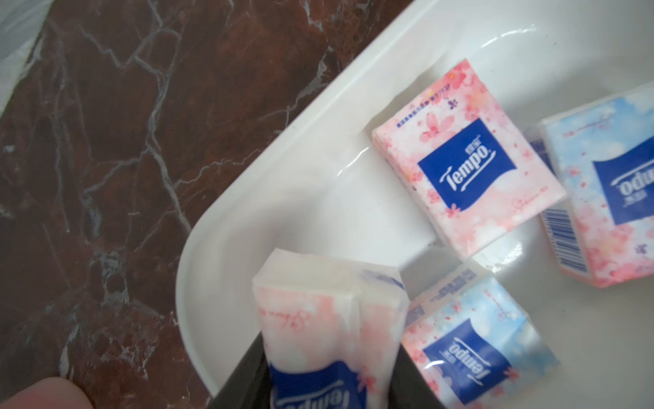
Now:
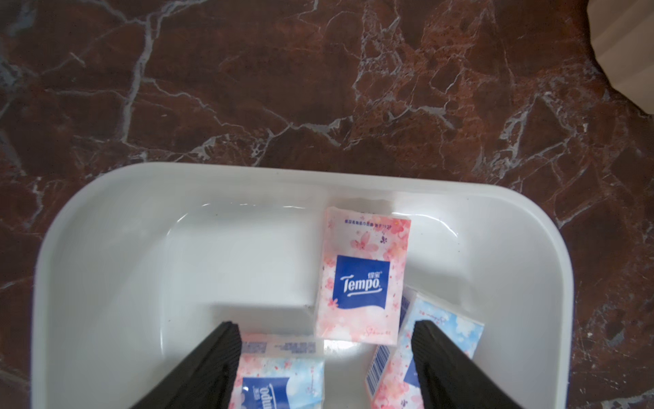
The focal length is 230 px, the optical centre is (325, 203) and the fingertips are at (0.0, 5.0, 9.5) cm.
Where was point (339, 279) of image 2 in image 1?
[439, 183]
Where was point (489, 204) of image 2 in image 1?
out of view
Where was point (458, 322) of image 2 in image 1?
[633, 100]
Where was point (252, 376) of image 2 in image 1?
[431, 342]
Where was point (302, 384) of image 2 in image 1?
[489, 315]
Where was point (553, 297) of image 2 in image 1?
out of view
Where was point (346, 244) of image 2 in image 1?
[417, 145]
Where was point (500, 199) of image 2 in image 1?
out of view
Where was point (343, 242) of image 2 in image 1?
[413, 145]
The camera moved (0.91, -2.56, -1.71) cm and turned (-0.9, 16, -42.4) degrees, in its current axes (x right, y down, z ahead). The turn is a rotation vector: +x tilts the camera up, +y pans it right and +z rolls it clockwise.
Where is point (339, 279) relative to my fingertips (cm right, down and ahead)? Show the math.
In image 1: (439, 183)
Lens distortion: small, but non-square pixels can throw off triangulation
Depth ≈ 13.8 cm
Right of the camera ≈ 0.8 cm
Down from the camera ≈ 4.3 cm
From the fingertips = (right, down, depth) - fingertips = (0.8, 4.3, 13.8) - (0.0, 5.0, 9.5) = (0.8, -0.7, 4.3) cm
Would the fingertips close on that exact spot? no
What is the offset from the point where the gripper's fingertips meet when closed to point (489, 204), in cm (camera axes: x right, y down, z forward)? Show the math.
In image 1: out of view, so can't triangulate
Depth ≈ 11.5 cm
Right of the camera = (x - centre x) · depth / focal length = (489 - 325) · 11.5 / 230 = 8.2 cm
Down from the camera = (y - centre y) · depth / focal length = (204 - 203) · 11.5 / 230 = 0.1 cm
From the fingertips = (right, down, depth) - fingertips = (8.2, 0.1, 11.5) - (0.0, 5.0, 9.5) = (8.2, -4.9, 2.0) cm
Would the fingertips close on that exact spot? no
